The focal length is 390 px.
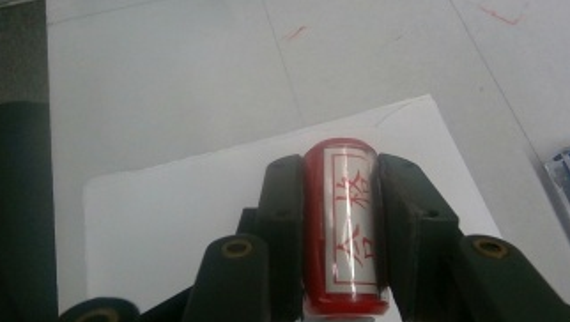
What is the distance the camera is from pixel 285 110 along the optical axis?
0.171 metres

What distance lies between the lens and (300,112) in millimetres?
171

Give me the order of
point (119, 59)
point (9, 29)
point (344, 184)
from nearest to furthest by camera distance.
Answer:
point (344, 184), point (119, 59), point (9, 29)

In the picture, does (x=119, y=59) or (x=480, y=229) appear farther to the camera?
(x=119, y=59)

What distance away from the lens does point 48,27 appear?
0.195 metres

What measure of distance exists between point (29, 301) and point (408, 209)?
239mm

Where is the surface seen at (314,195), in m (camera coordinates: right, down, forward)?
(0.007, 0.008, 0.091)

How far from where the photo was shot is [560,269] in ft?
0.458

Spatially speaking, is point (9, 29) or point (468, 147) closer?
point (468, 147)

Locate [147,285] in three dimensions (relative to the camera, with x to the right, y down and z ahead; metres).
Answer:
(-0.050, 0.046, 0.144)

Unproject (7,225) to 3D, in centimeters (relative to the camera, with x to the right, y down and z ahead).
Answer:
(-16.8, 3.9, 24.1)

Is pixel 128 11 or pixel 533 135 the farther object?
pixel 128 11

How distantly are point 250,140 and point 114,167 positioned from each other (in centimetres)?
5.8

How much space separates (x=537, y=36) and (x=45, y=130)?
302mm

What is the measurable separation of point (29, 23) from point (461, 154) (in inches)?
48.42

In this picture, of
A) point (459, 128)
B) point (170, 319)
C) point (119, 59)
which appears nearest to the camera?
point (170, 319)

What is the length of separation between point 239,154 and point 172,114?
0.124ft

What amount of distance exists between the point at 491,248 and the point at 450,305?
1.3 centimetres

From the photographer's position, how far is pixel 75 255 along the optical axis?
0.150 metres

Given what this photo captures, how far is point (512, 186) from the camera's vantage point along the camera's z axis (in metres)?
0.153

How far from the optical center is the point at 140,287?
5.67 inches

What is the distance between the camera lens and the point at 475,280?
0.197 feet

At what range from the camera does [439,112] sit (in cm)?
16.5
